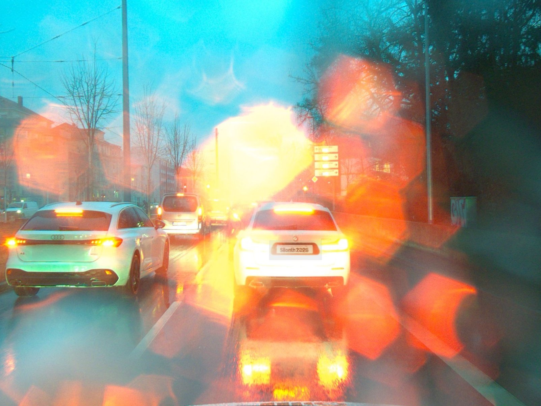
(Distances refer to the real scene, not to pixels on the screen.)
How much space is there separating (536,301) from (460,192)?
11399 mm

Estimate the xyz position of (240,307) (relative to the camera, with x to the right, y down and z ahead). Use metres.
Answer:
(-0.42, 1.41, 7.74)

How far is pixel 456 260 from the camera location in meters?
13.3

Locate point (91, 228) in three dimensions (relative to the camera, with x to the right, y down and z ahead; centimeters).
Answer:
(-254, 34, 775)

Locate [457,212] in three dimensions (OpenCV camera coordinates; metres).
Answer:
(5.53, 0.27, 16.14)

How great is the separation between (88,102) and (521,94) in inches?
536

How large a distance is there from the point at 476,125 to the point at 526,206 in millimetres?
2299

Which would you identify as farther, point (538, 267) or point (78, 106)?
point (78, 106)

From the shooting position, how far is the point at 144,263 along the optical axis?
25.6 feet

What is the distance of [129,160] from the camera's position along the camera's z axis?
2392 centimetres

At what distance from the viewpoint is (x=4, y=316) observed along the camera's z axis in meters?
7.36

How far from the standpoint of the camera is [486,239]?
37.9ft

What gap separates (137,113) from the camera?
29.1m

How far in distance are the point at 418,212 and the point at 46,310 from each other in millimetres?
17336

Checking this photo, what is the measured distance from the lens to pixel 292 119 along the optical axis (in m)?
40.7

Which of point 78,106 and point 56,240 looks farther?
point 78,106

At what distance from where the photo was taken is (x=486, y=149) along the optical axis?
12707mm

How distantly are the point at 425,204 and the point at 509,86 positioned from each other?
9.23m

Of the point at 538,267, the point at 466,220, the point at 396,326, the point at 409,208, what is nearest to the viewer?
the point at 396,326

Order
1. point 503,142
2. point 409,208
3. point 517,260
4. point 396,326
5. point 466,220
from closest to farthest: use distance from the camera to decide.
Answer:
point 396,326
point 517,260
point 503,142
point 466,220
point 409,208

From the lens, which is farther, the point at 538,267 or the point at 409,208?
the point at 409,208

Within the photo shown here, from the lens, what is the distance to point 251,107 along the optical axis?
40615mm

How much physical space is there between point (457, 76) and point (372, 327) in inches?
432
